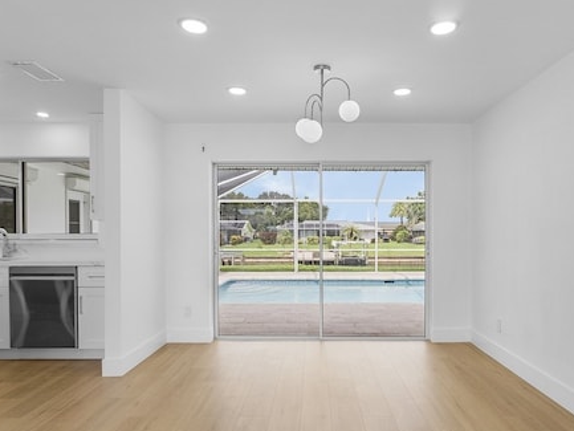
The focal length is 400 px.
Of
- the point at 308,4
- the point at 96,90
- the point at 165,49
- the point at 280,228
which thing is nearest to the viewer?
the point at 308,4

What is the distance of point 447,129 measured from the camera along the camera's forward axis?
178 inches

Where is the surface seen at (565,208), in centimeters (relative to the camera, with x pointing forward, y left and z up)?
(274, -198, 5)

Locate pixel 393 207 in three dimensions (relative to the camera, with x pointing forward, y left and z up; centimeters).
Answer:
(643, -174, 12)

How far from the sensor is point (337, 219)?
584 centimetres

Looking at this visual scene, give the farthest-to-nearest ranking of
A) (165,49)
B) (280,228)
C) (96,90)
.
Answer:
(280,228)
(96,90)
(165,49)

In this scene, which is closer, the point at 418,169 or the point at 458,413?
the point at 458,413

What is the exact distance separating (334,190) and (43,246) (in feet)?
12.0

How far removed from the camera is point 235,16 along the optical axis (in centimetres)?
236

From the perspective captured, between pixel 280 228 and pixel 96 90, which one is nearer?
pixel 96 90

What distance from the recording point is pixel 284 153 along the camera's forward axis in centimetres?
459

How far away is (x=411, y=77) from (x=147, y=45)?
197 centimetres

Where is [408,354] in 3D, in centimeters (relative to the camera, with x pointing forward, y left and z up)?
(392, -124, -141)

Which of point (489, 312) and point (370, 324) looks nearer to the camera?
point (489, 312)

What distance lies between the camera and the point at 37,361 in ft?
13.0

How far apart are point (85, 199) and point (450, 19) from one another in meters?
4.31

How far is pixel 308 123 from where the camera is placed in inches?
113

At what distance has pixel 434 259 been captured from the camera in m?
4.40

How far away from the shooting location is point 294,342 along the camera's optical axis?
4.40 metres

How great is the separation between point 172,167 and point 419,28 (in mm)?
3096

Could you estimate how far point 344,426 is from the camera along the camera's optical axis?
96.1 inches

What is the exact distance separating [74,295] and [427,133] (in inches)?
160

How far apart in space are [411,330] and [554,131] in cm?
297
